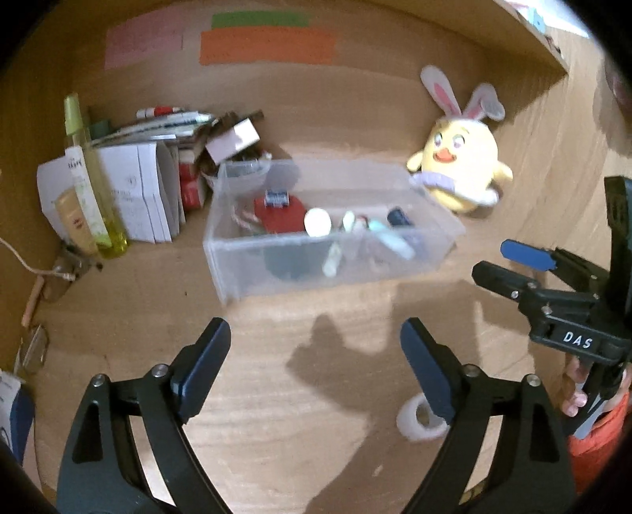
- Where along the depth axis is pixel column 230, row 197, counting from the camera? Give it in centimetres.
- In this image, the depth of pixel column 230, row 197 is roughly 30.9 centimetres.
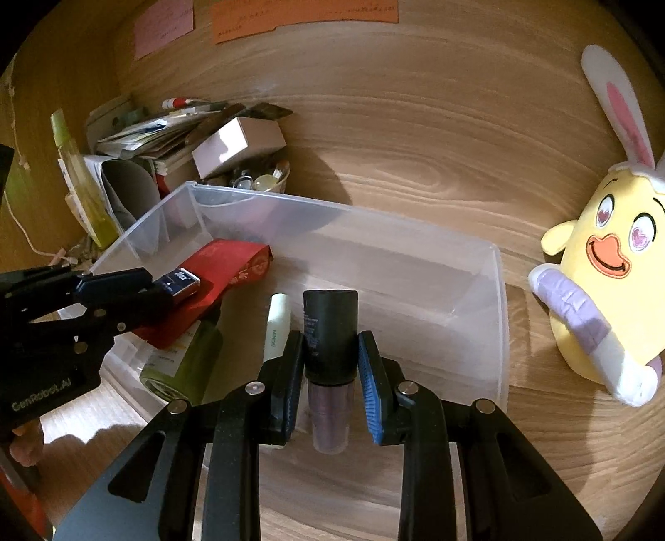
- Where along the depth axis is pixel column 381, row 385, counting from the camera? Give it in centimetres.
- In this image, the depth of pixel column 381, row 385 is roughly 8.0 centimetres.
